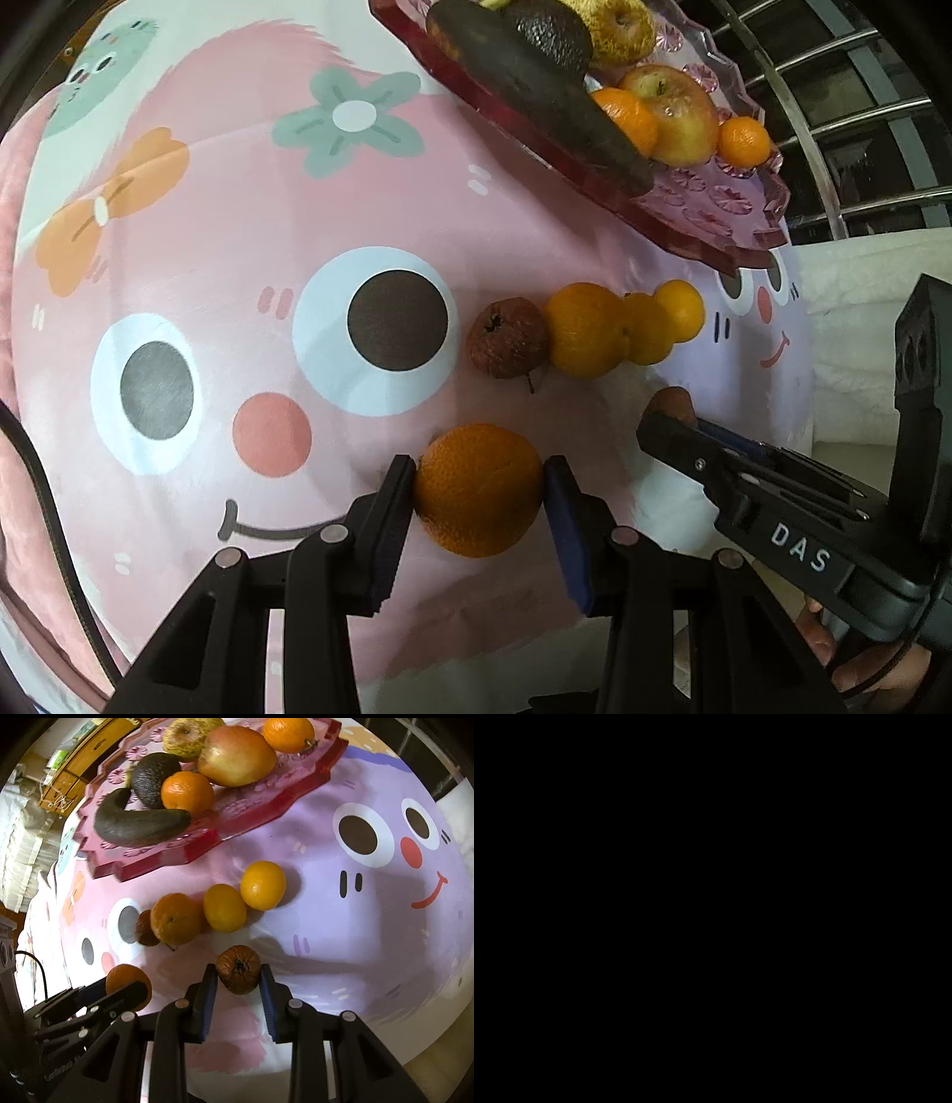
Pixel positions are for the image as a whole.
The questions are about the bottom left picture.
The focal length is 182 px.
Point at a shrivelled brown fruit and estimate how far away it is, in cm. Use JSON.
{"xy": [238, 969], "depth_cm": 11.0}
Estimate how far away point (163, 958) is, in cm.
16.3
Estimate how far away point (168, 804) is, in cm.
12.2
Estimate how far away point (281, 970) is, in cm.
13.8
